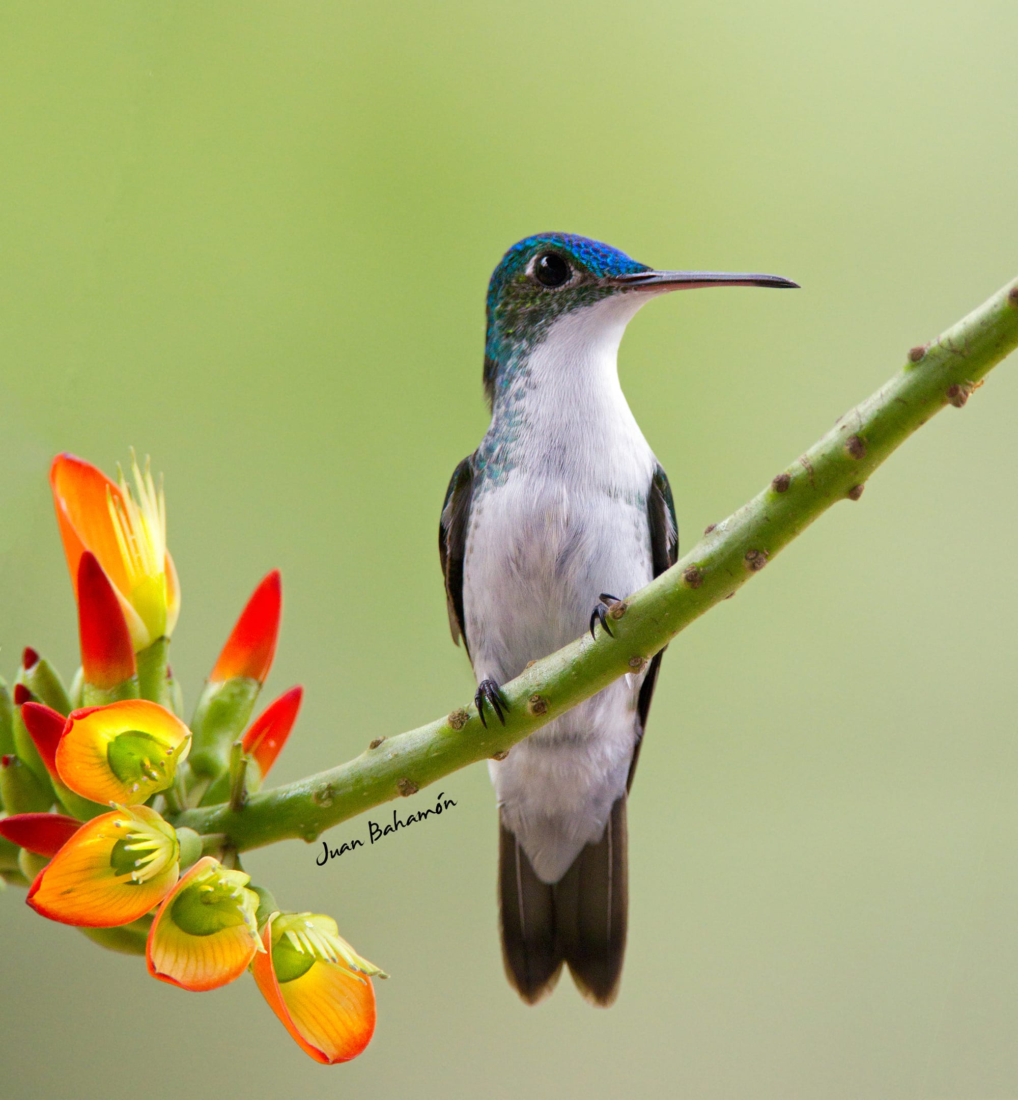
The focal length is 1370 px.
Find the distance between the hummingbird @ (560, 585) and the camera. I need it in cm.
14.1

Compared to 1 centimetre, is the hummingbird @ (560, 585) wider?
Yes.

